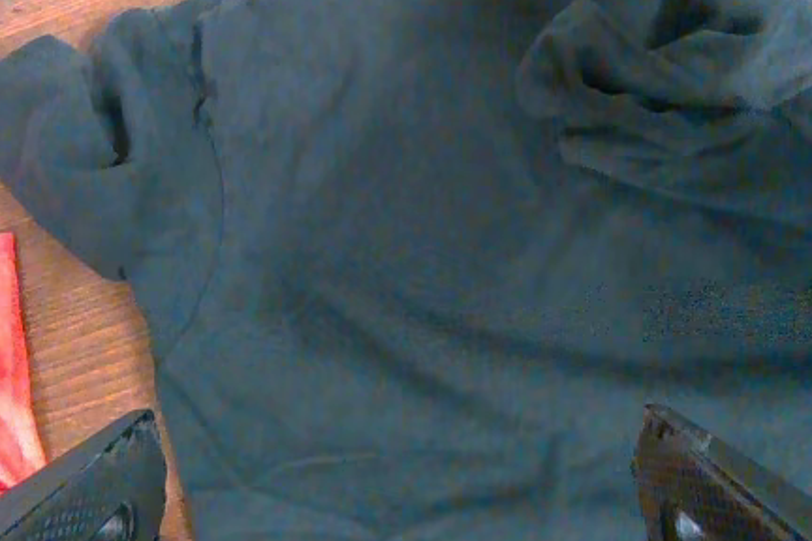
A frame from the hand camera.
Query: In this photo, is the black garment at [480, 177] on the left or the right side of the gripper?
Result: Right.
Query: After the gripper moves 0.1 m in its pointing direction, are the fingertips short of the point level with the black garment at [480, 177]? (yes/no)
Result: Yes.
